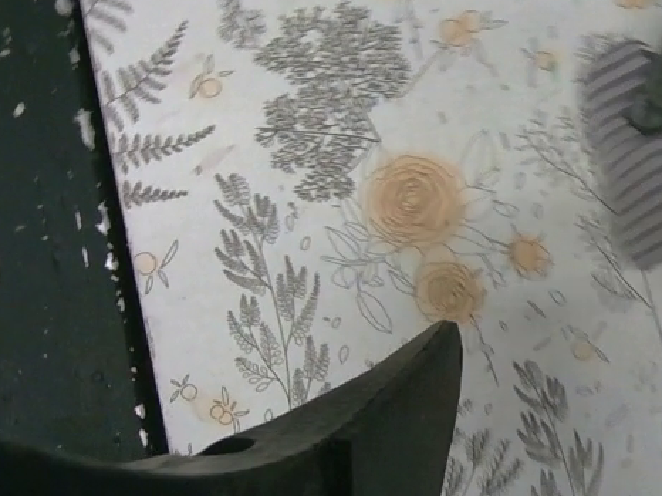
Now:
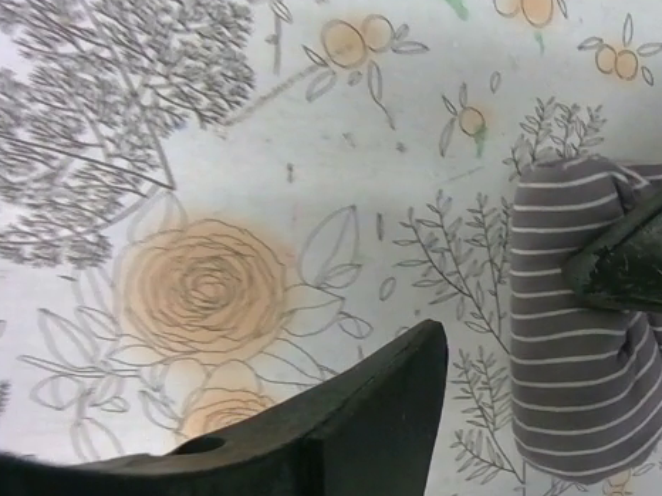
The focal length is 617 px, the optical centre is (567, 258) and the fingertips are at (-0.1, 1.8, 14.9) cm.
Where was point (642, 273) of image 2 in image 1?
out of view
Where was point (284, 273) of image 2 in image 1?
[454, 182]
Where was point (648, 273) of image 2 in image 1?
out of view
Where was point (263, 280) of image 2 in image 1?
[442, 188]
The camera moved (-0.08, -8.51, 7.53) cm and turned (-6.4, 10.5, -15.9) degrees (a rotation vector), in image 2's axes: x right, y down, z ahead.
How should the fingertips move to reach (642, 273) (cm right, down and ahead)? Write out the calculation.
Same point in image 1: out of view, so can't triangulate
Depth by eye ≈ 16.1 cm
Right of the camera = (x − centre x) × depth ÷ focal length = (642 − 567) × 16.1 ÷ 617 = 2.0 cm
Down from the camera = (y − centre y) × depth ÷ focal length = (273 − 258) × 16.1 ÷ 617 = 0.4 cm
Offset = (right, down, depth) − fingertips = (2.0, 0.4, 16.1) − (-0.1, 1.8, 14.9) = (2.1, -1.4, 1.2) cm
If I closed now, would that point be between the fingertips? no
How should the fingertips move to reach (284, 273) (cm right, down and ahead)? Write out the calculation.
Same point in image 1: (454, 182)
Lens distortion: small
With the camera's turn undone = (454, 182) rotated by (6.4, -10.5, 15.9) degrees = (367, 59)
Shift in y = 59 − 273 = -214 px
Pixels from centre = 59 − 258 = -199 px
Depth = (focal length × move down − pixels from centre × move ahead) ÷ shift = (617 × (-8.51) − (-199) × 7.53) ÷ (-214) = (-5250.67 − (-1498.47)) ÷ (-214) = -3752.2 ÷ (-214) = 17.5 cm
Right of the camera = (x − centre x) × depth ÷ focal length = (284 − 567) × 17.5 ÷ 617 = -8.0 cm
Down from the camera = (y − centre y) × depth ÷ focal length = (273 − 258) × 17.5 ÷ 617 = 0.4 cm
Offset = (right, down, depth) − fingertips = (-8.0, 0.4, 17.5) − (-0.1, 1.8, 14.9) = (-7.9, -1.4, 2.6) cm
If I closed now, would that point be between the fingertips? no
